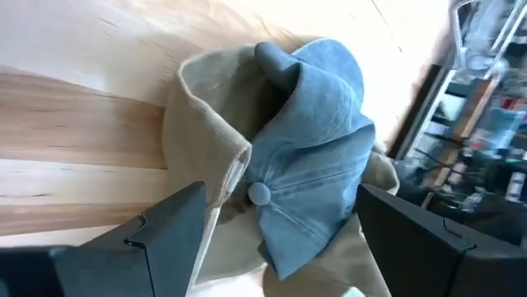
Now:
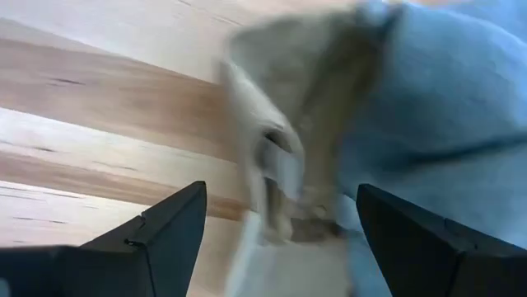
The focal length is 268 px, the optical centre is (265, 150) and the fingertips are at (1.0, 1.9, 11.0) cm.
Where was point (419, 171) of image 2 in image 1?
[300, 159]
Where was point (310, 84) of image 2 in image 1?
[225, 100]
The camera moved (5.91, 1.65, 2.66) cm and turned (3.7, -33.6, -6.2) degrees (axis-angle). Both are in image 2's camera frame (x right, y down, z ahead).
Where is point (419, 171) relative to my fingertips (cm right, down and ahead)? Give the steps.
Match in image 1: (300, 159)
Lens distortion: small
Without the rotation = (300, 159) rotated by (-3.7, 33.6, 6.2) degrees = (496, 198)
Parallax in x = 496 - 419 = 77 px
Pixels from centre = 496 - 265 = 231 px
Depth = (focal length × move right - pixels from centre × move ahead) / parallax = (268 × 5.91 - 231 × 2.66) / 77 = (1583.88 - 614.46) / 77 = 969.42 / 77 = 12.6 cm
Right of the camera = (x - centre x) × depth / focal length = (419 - 265) × 12.6 / 268 = 7.2 cm
Down from the camera = (y - centre y) × depth / focal length = (171 - 150) × 12.6 / 268 = 1.0 cm
Offset = (right, down, depth) - fingertips = (7.2, 1.0, 12.6) - (1.0, 1.9, 11.0) = (6.2, -0.9, 1.6) cm
If I closed now, would that point be between the fingertips? no
